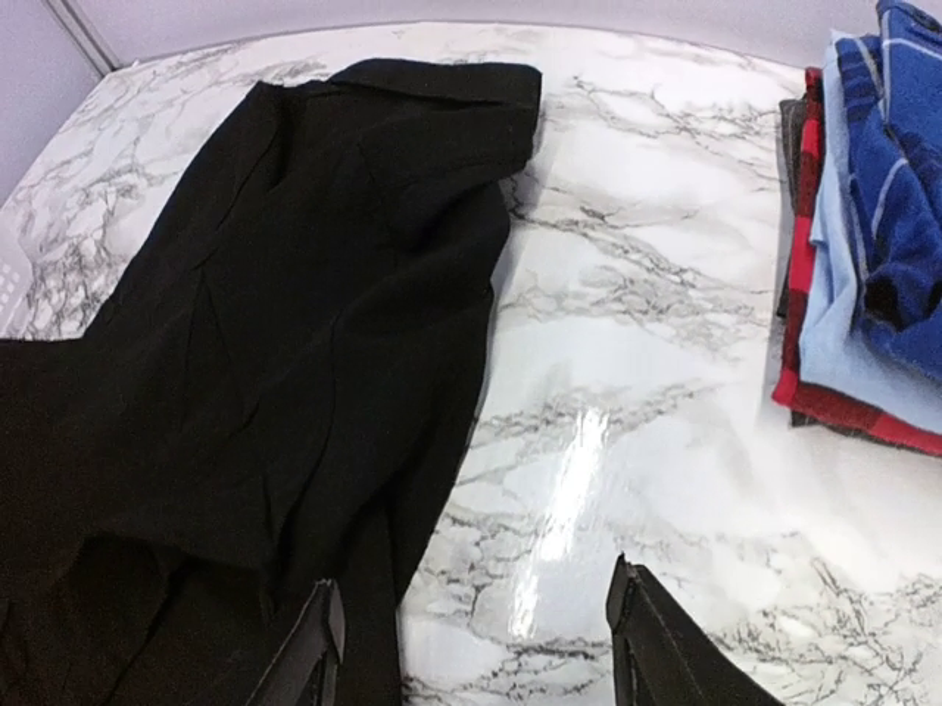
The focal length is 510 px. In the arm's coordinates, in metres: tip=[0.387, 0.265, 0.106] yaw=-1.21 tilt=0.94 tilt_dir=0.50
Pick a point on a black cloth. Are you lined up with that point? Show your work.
Black cloth: at (246, 437)
Where the gripper would land, going straight down: (510, 597)
Offset right in the image: about -0.119 m
Offset up in the image: about 0.068 m
Image right, in the arm's axes = (cos(yaw), sin(yaw)) = (cos(-1.21), sin(-1.21)) = (0.353, -0.936)
Image up, in the arm's axes = (-sin(yaw), cos(yaw)) = (0.936, 0.353)
Move = offset right * image right + offset up * image up = -0.119 * (0.353, -0.936) + 0.068 * (0.936, 0.353) = (0.022, 0.135) m
New position = tip + move = (0.387, 0.265) + (0.022, 0.135) = (0.409, 0.400) m
Length of the move = sqrt(0.022^2 + 0.135^2) = 0.137 m
Lined up (within 0.02 m)? 0.137 >= 0.02, so no
